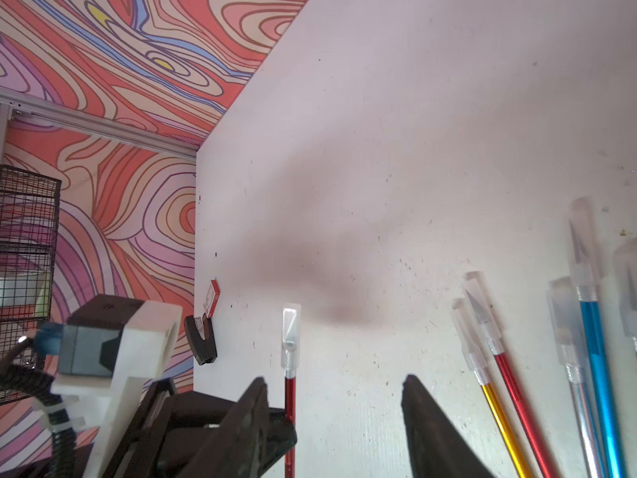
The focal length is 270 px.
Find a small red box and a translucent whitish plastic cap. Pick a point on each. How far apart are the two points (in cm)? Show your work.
Small red box: pixel (213, 294), depth ≈ 57.5 cm
Translucent whitish plastic cap: pixel (561, 294), depth ≈ 16.9 cm
Difference across the image ≈ 41.5 cm
Depth difference = 57.5 - 16.9 = 40.6 cm
Total distance = √(difference across the image² + depth difference²) = √(41.5² + 40.6²) = 58.1 cm
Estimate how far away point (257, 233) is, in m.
0.468
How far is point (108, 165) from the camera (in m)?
0.669
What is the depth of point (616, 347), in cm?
15.0
